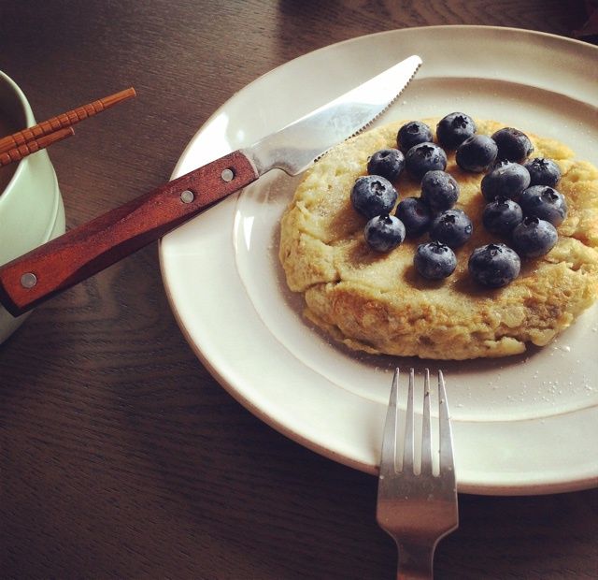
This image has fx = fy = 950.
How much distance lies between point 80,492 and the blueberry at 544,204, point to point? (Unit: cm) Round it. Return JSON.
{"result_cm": 18}
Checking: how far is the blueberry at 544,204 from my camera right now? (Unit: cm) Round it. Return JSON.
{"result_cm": 33}
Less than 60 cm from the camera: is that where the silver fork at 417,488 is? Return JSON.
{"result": true}
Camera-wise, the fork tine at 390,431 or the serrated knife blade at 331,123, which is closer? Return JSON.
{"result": "fork tine"}
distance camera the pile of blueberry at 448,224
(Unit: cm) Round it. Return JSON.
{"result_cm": 32}
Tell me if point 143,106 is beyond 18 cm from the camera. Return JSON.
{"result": true}
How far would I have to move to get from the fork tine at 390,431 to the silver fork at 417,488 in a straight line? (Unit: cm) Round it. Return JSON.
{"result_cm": 2}
